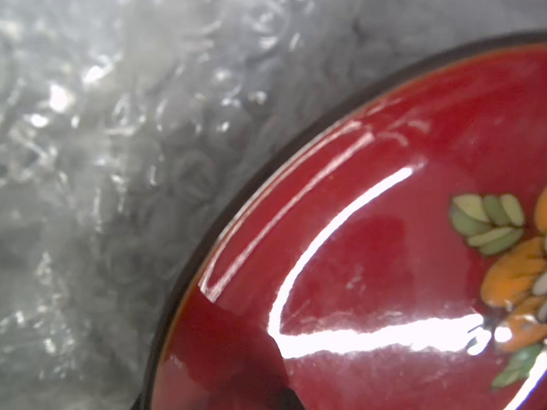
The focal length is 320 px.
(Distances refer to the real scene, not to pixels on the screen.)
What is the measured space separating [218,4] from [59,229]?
51mm

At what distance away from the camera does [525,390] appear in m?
0.14

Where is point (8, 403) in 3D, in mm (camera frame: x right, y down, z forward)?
(-62, 43, 63)

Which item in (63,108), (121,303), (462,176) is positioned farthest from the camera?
(462,176)

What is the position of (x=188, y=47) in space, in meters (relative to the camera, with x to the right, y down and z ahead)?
(-0.017, -0.028, 0.061)

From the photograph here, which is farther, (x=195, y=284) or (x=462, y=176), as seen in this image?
(x=462, y=176)

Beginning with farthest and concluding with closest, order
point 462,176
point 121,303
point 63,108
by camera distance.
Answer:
point 462,176 → point 121,303 → point 63,108

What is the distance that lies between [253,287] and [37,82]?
61 mm

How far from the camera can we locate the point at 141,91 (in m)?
0.06

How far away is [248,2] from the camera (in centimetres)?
6.6

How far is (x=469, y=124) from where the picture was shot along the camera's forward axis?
0.09 meters

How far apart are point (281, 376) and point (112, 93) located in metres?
0.08

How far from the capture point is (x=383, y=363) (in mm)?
111

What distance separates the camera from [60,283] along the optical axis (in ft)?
0.20

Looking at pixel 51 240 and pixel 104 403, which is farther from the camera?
pixel 104 403

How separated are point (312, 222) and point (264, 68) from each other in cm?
3.6

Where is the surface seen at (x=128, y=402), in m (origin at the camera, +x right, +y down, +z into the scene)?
(-0.043, 0.055, 0.087)

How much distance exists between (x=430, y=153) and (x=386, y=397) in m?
0.08

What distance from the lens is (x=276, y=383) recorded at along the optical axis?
9.3cm

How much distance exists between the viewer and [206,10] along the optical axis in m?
0.06

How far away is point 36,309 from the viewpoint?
0.06m

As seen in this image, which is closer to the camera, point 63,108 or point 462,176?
point 63,108

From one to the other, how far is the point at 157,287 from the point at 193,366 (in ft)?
0.07
